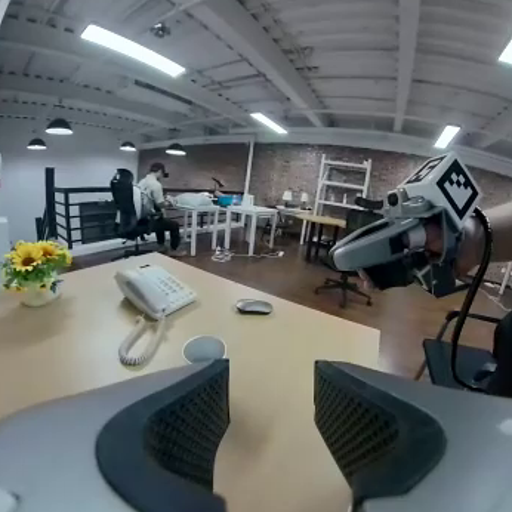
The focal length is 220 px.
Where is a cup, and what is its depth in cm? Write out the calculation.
Pixel: (204, 349)
Edges: (182, 352), (224, 344)
Apparent size = sqrt((224 - 182)**2 + (352 - 344)**2) = 43 px
Actual size ~ 7.3 cm
Depth = focal length * actual size / apparent size = 220 * 7.3 / 43 = 37.3 cm
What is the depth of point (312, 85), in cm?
310.5
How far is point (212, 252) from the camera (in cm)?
367.8
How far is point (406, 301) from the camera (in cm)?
264.2
